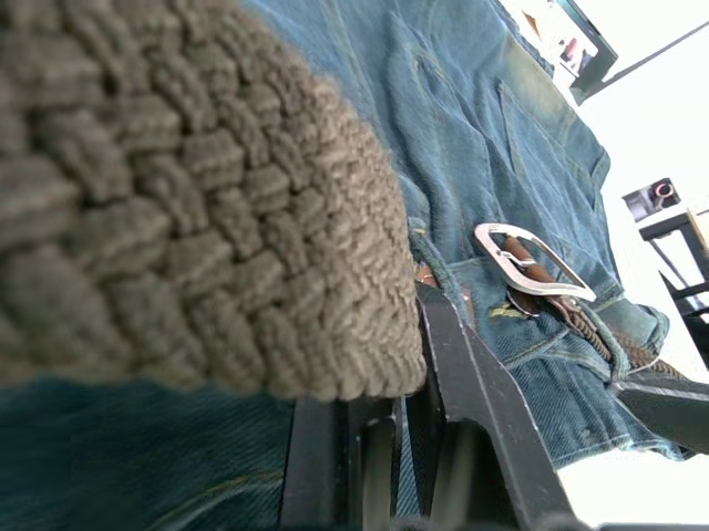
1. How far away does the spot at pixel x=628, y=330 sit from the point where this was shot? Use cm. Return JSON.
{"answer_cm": 28.0}
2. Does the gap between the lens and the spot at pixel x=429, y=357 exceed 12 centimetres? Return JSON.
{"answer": false}
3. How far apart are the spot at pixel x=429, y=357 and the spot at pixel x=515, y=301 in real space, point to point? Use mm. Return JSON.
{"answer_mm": 106}
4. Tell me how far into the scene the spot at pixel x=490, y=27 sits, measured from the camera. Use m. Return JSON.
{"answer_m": 0.341}
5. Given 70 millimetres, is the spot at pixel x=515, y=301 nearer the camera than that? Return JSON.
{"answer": false}
